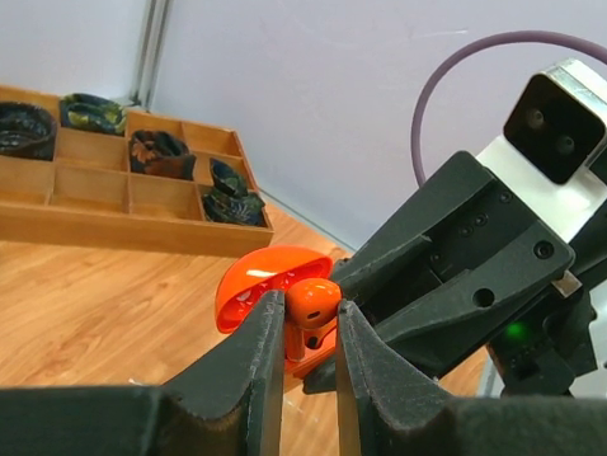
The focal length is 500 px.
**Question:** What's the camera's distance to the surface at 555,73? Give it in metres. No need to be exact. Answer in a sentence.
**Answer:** The z-distance from the camera to the surface at 555,73 is 0.21 metres.

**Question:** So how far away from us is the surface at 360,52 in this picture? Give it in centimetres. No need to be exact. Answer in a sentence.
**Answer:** The surface at 360,52 lies at roughly 73 centimetres from the camera.

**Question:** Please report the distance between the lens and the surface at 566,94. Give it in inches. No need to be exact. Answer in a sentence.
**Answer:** The estimated depth of the surface at 566,94 from the camera is 8 inches.

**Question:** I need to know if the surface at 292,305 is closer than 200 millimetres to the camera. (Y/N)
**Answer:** Y.

